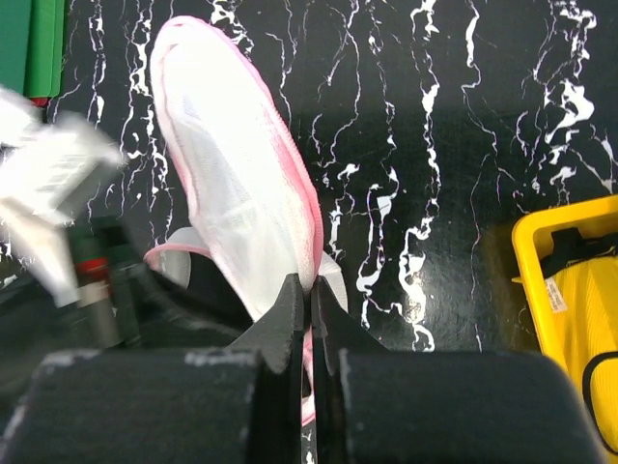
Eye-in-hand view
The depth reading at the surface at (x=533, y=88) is 339 millimeters.
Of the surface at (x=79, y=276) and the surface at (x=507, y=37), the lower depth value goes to the surface at (x=79, y=276).
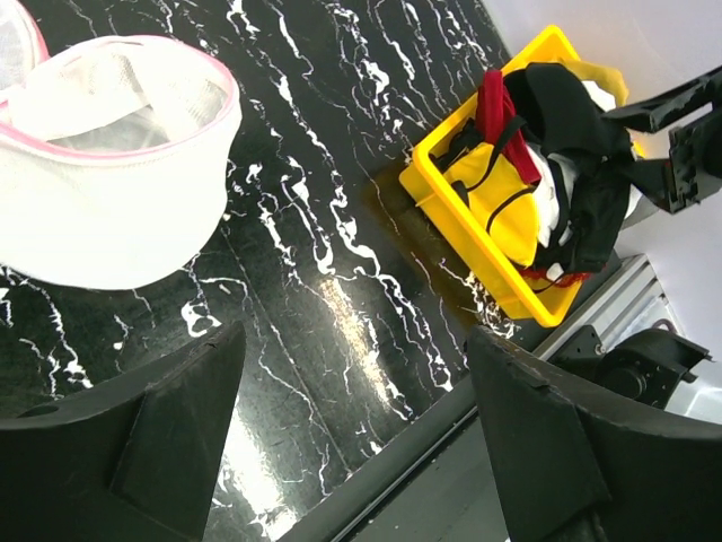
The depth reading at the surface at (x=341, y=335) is 417 millimeters.
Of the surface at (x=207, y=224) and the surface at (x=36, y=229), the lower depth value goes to the surface at (x=36, y=229).
